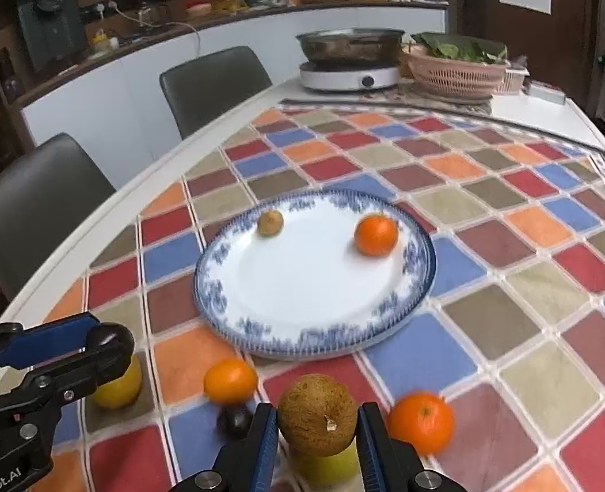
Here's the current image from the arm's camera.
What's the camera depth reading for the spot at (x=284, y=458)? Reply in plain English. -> Around 19.4 centimeters.
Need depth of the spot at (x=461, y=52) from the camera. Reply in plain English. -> Roughly 73.9 centimeters from the viewpoint.
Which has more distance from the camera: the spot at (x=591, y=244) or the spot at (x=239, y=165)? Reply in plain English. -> The spot at (x=239, y=165) is further away.
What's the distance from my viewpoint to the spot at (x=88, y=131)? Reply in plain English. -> 93.4 centimeters, roughly.
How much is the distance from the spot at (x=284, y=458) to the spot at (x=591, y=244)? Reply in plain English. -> Looks like 39.4 centimeters.
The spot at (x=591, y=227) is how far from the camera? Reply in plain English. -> About 33.6 centimeters.
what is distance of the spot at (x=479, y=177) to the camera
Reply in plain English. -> Roughly 43.1 centimeters from the viewpoint.
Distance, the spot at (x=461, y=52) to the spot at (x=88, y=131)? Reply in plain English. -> I'd say 107.1 centimeters.
